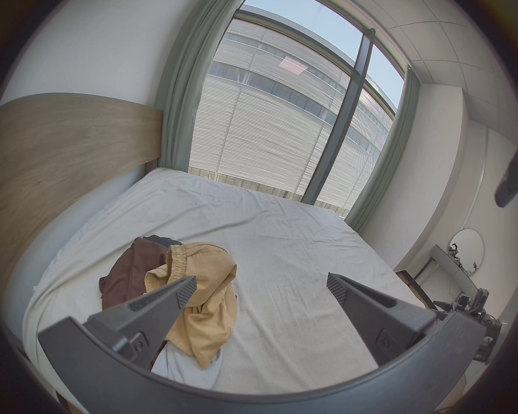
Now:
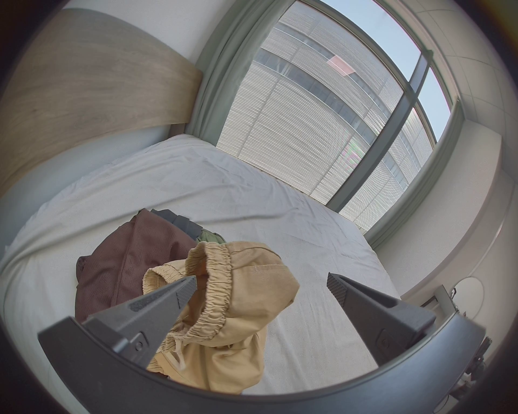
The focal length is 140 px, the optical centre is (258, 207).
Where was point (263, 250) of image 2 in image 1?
[207, 245]
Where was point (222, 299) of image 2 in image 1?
[180, 272]
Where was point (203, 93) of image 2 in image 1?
[166, 129]
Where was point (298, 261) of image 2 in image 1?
[265, 254]
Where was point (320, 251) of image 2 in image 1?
[289, 242]
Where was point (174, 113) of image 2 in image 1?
[145, 153]
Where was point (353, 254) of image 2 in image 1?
[327, 239]
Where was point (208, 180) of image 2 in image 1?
[183, 205]
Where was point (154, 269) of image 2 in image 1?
[150, 271]
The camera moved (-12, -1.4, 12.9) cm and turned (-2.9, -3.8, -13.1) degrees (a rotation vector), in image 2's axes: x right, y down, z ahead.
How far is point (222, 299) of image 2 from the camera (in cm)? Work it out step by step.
Same point in image 1: (180, 272)
Lens distortion: too large to triangulate
Depth by eye ≈ 11.6 cm
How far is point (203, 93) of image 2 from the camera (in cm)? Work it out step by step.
Same point in image 1: (166, 129)
Lens distortion: too large to triangulate
Depth by eye ≈ 76.8 cm
